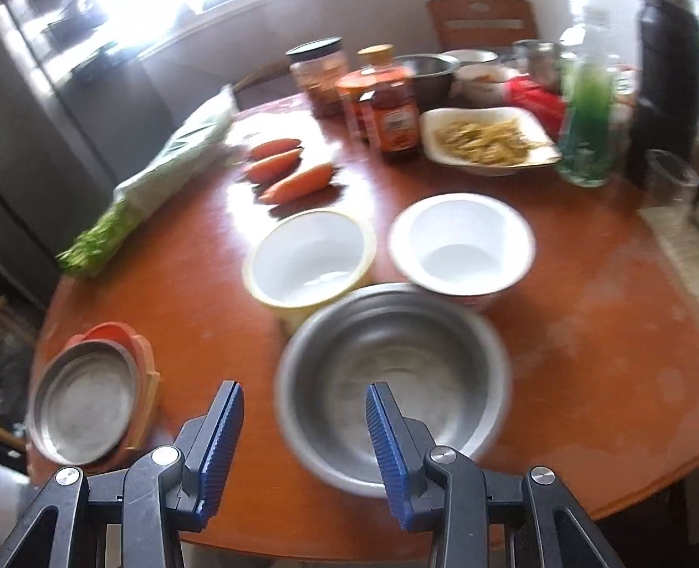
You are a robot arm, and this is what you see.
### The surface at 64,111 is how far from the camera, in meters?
about 0.645 meters

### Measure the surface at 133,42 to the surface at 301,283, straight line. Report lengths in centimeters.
about 116.7 centimeters

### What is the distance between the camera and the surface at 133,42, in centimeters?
about 78.2 centimeters

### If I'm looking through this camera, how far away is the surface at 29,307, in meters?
about 1.190 meters

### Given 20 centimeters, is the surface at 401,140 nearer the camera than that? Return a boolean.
false

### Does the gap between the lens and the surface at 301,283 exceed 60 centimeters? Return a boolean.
false

